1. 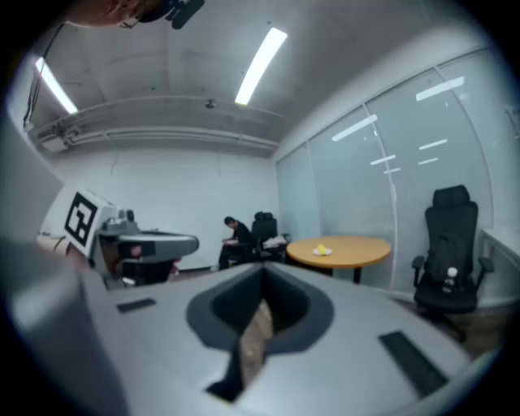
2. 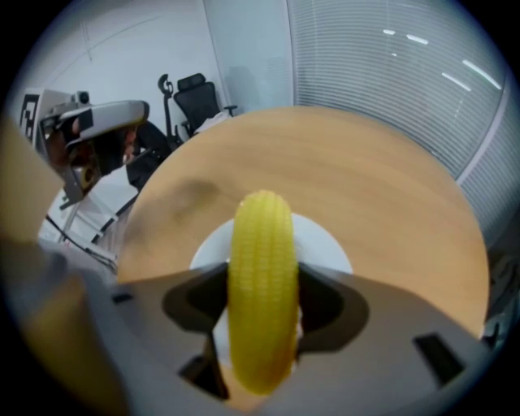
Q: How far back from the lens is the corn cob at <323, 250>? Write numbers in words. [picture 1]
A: Eighty-eight centimetres
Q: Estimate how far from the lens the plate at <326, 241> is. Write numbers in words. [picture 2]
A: Eleven centimetres
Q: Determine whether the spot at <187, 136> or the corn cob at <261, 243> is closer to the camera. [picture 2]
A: The corn cob at <261, 243>
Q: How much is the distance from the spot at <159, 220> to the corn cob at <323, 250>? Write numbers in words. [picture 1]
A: Two hundred eighty-nine centimetres
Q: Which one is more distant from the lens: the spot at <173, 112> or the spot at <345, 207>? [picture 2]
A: The spot at <173, 112>
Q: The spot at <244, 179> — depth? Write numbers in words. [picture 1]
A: Two hundred ninety-four centimetres
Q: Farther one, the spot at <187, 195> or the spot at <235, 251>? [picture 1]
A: The spot at <187, 195>
